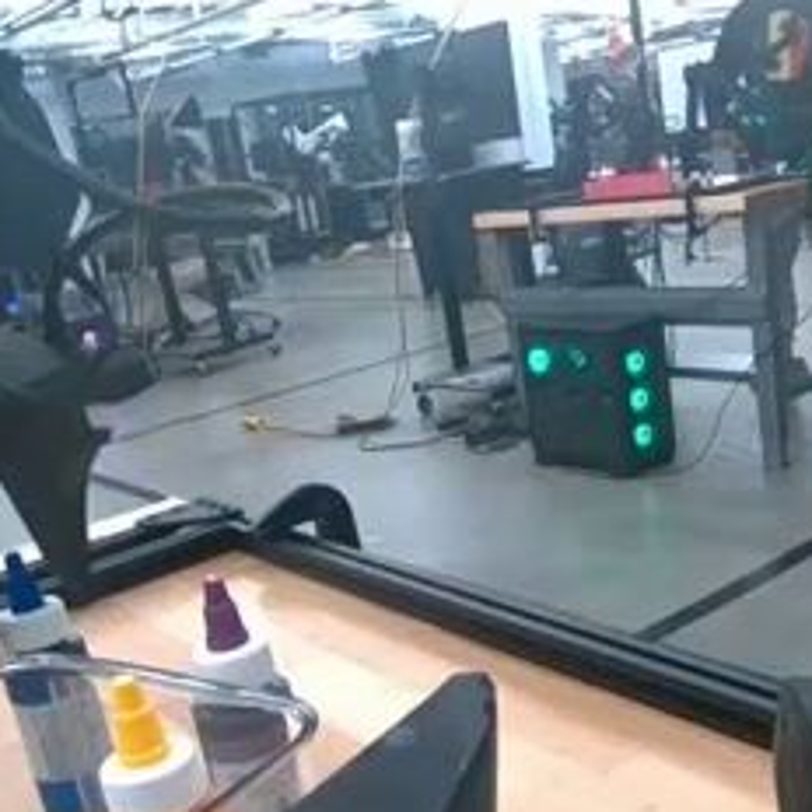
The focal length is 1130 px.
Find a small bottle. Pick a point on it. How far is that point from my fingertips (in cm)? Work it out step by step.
Where the fingertips would meet: pixel (630, 745), depth ≈ 10.9 cm
Small bottle: pixel (155, 782), depth ≈ 31.3 cm
Forward = object depth - fingertip depth = 31.3 - 10.9 = 20.4 cm
Right of the fingertips ≈ -11.2 cm
Down from the fingertips ≈ 4.5 cm
Straight-line distance = √(forward² + right² + down²) = √(20.4² + (-11.2)² + 4.5²) = 23.7 cm
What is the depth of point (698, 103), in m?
3.436
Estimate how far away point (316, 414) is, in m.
4.891
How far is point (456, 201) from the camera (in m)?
4.143
